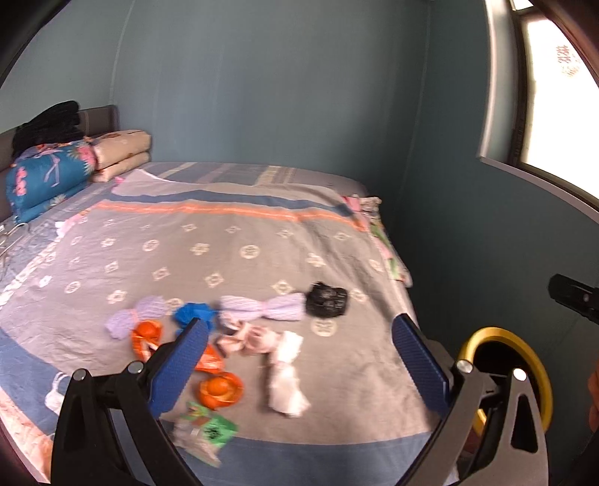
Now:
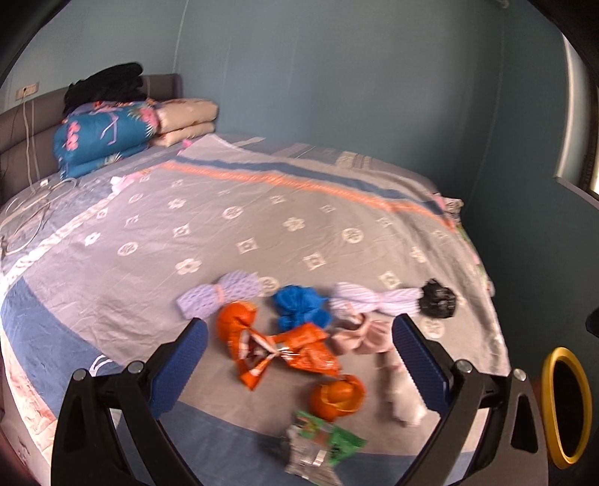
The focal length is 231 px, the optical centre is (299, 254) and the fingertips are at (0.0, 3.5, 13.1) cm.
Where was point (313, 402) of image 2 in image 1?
[198, 394]
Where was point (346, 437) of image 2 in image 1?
[223, 422]
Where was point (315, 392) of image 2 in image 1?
[198, 386]
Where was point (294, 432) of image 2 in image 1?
[182, 417]
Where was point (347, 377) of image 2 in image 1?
[223, 373]
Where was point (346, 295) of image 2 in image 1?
[230, 307]
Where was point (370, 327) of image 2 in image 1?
[248, 332]
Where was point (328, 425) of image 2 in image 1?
[213, 413]
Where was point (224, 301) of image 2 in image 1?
[138, 321]
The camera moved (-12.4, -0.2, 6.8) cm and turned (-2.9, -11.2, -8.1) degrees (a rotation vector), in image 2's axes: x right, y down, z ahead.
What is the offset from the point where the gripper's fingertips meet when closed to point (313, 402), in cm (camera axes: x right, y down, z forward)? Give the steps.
In image 1: (198, 394)
Lens distortion: too large to triangulate
Estimated depth ~ 21.3 cm
Right of the camera ~ 1.6 cm
Down from the camera ~ 16.2 cm
Offset = (right, down, depth) - fingertips = (1.6, 16.2, 21.3) - (0.0, 3.5, 13.1) = (1.6, 12.7, 8.2) cm
If I closed now, would that point be between the fingertips? no
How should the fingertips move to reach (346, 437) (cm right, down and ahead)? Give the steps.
In image 1: (223, 422)
Lens distortion: too large to triangulate
Estimated depth ~ 17.4 cm
Right of the camera ~ 4.8 cm
Down from the camera ~ 18.5 cm
Offset = (right, down, depth) - fingertips = (4.8, 18.5, 17.4) - (0.0, 3.5, 13.1) = (4.8, 15.0, 4.3) cm
If I closed now, would that point be between the fingertips? no
